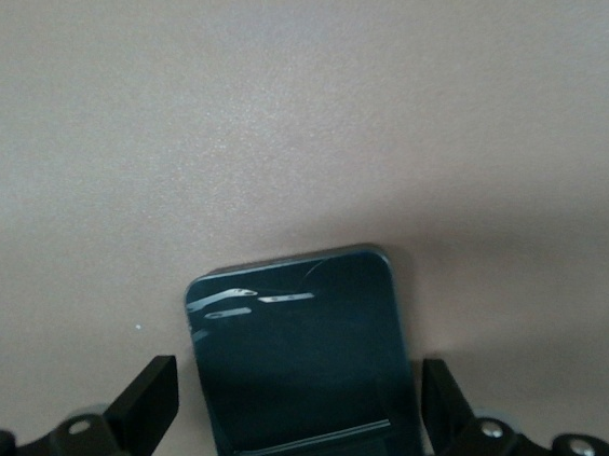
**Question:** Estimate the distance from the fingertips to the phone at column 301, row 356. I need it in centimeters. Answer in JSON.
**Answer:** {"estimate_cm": 2.6}

